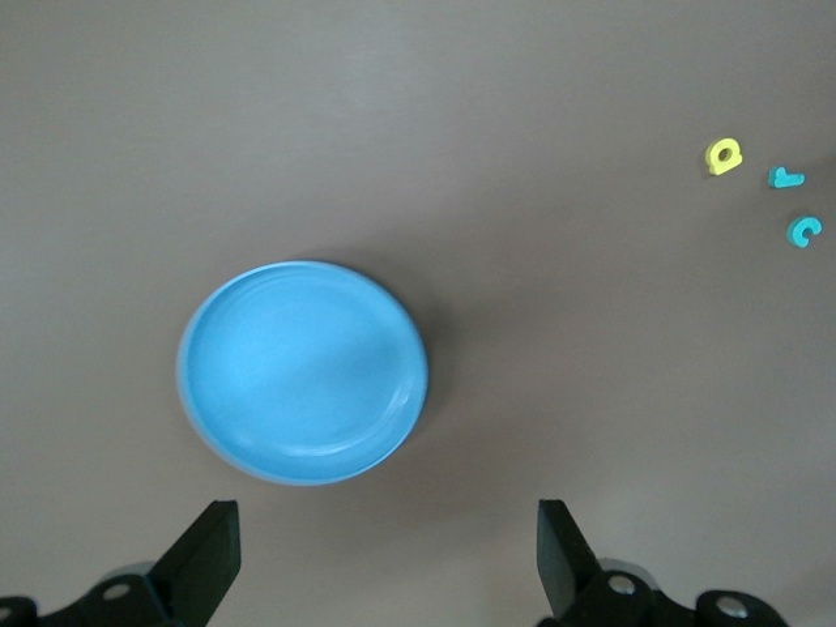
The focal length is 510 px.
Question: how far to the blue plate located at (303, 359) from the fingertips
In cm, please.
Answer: 27.8

